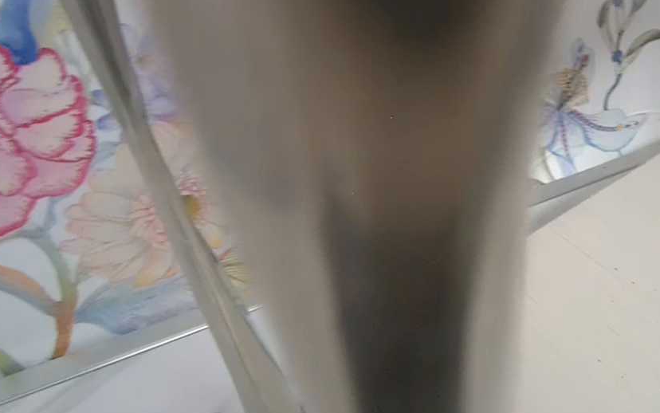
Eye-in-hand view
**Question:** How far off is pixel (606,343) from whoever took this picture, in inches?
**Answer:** Approximately 11.1 in

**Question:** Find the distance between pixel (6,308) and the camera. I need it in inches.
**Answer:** Approximately 18.0 in

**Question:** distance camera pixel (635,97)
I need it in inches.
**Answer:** Approximately 20.7 in

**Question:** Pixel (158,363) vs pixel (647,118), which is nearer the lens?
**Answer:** Pixel (158,363)

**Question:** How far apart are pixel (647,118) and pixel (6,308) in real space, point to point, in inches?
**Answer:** Approximately 23.9 in

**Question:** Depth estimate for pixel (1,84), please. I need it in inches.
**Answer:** Approximately 15.2 in

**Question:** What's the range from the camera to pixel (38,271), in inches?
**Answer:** Approximately 17.8 in

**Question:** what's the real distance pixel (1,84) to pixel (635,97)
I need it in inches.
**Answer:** Approximately 21.3 in

